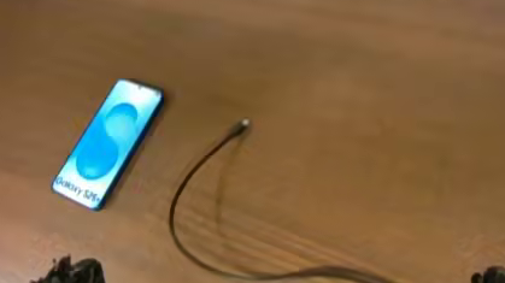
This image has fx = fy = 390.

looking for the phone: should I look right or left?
left
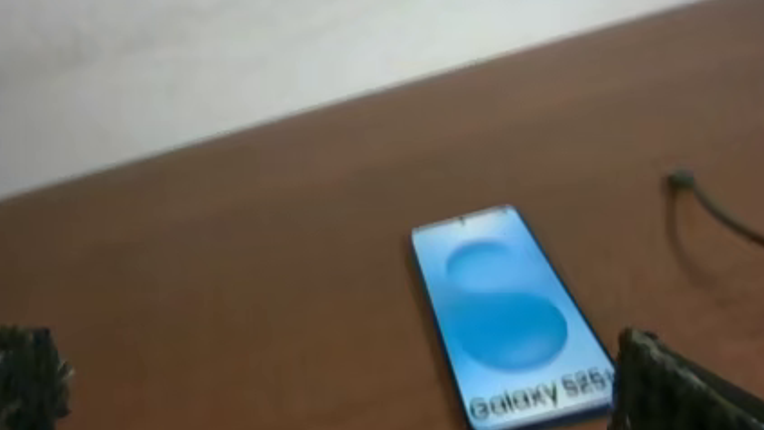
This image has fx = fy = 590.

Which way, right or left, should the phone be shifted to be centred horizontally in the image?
left
